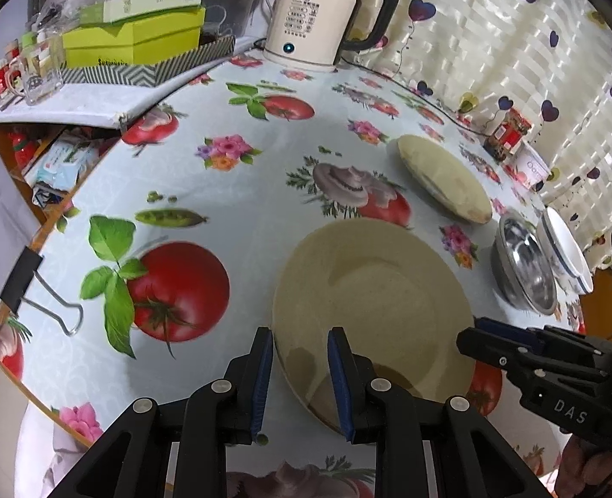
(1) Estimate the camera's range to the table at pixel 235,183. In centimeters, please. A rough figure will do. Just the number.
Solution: 20
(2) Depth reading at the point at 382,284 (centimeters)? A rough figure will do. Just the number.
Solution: 17
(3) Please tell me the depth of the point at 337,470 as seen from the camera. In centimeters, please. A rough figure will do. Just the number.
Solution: 11
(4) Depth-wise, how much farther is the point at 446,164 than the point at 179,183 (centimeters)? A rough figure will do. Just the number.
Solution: 12
